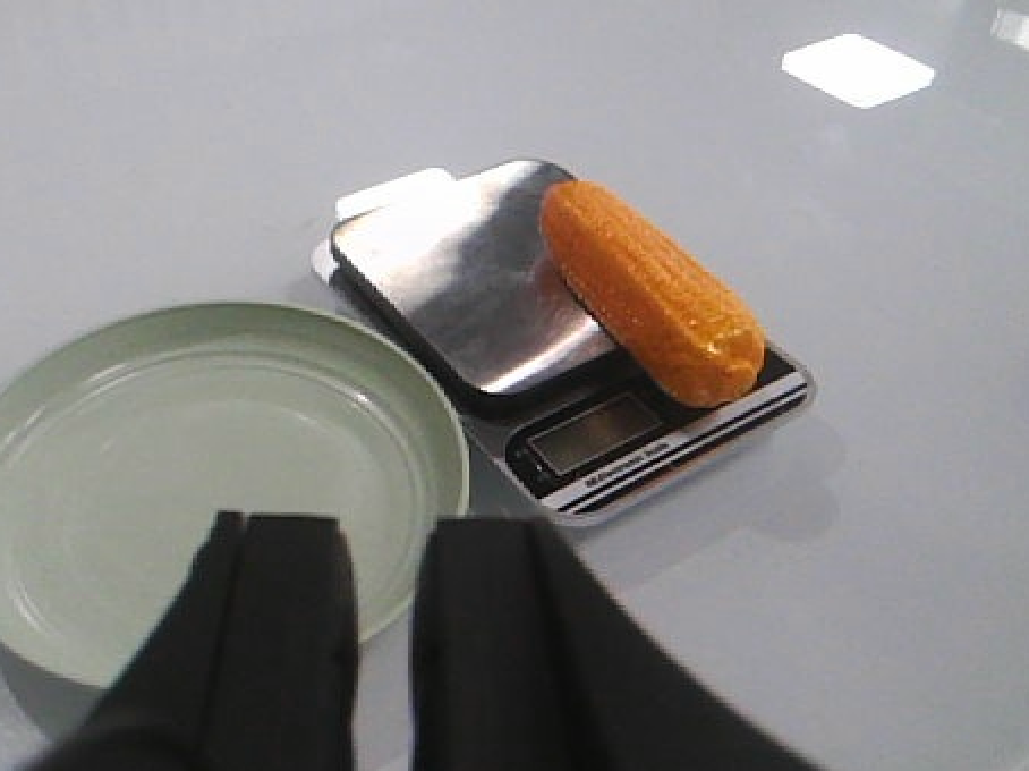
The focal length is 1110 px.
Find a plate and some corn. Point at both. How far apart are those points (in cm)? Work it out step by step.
Plate: pixel (89, 481), depth ≈ 44.1 cm
Corn: pixel (658, 302), depth ≈ 43.9 cm
Gap across the image ≈ 23.6 cm
Depth gap = 44.1 − 43.9 = 0.2 cm
Straight-line distance = √(gap across the image² + depth gap²) = √(23.6² + 0.2²) = 23.6 cm
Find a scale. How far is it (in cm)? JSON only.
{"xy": [443, 261], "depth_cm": 50.8}
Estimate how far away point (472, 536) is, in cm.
10.8
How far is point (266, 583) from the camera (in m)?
0.098
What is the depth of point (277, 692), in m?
0.083
